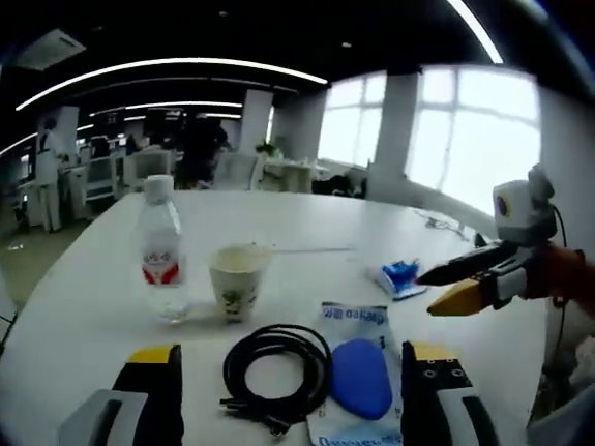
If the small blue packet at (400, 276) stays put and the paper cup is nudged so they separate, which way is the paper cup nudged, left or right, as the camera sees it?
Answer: left
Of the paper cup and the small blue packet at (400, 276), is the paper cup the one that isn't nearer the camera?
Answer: no
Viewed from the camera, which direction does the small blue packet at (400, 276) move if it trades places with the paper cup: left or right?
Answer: left
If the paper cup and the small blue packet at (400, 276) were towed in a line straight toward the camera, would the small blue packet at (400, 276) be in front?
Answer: no
